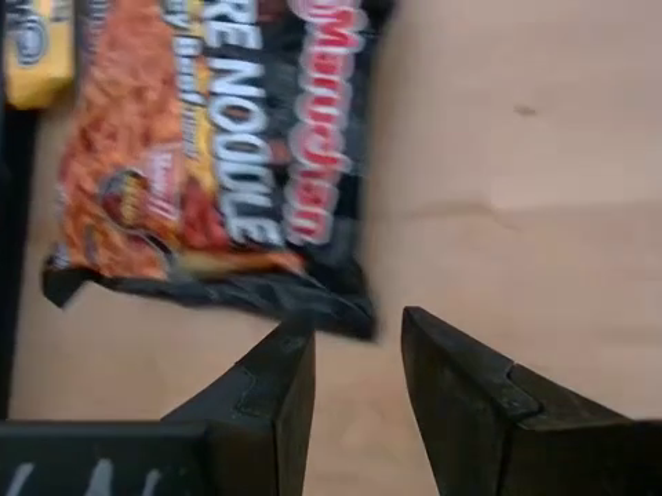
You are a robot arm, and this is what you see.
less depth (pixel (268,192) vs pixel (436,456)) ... pixel (436,456)
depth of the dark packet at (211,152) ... 6 inches
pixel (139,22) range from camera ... 6 inches
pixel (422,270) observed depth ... 6 inches
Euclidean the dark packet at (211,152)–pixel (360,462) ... 5 inches
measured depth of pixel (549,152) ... 6 inches
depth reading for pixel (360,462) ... 6 inches
